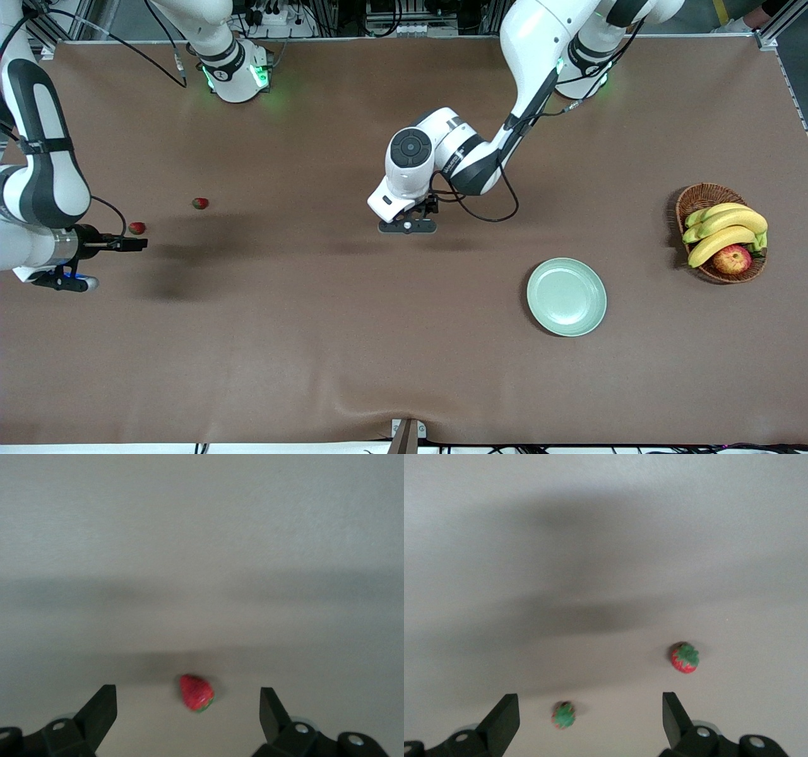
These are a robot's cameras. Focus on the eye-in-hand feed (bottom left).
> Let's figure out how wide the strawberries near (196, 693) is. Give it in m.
0.030 m
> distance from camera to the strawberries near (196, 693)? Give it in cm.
23.0 cm
